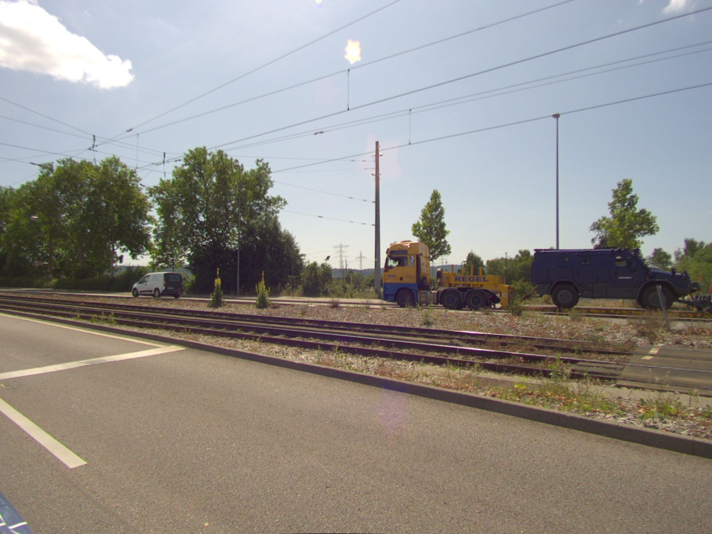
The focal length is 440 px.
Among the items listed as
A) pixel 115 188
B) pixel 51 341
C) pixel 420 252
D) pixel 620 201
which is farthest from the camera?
pixel 115 188

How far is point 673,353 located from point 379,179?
93.8 ft

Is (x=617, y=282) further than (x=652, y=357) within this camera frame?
Yes

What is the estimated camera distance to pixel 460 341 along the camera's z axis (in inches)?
401

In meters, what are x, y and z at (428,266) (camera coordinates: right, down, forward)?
(4.08, -0.02, 25.26)

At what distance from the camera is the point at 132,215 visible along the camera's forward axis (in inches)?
2153

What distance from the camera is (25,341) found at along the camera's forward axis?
9.13 metres

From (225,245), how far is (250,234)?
12.3 ft

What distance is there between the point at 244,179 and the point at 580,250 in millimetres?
30394

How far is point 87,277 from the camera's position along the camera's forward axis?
5951cm

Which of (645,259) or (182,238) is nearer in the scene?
(645,259)

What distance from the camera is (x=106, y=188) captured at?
54348mm

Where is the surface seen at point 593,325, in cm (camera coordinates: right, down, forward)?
(657, 158, 1267)

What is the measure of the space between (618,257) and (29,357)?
2280cm

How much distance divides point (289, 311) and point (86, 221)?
46608 mm

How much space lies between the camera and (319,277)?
1504 inches

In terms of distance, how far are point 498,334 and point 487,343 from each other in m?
1.62

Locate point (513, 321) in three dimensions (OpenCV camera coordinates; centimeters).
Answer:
(485, 163, 1398)

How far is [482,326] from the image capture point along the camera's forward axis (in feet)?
47.1

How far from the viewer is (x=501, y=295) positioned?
2341 cm

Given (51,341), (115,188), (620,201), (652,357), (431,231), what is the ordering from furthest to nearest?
(115,188), (431,231), (620,201), (51,341), (652,357)

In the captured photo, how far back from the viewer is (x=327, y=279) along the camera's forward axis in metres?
38.0

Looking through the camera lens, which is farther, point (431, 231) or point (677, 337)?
point (431, 231)
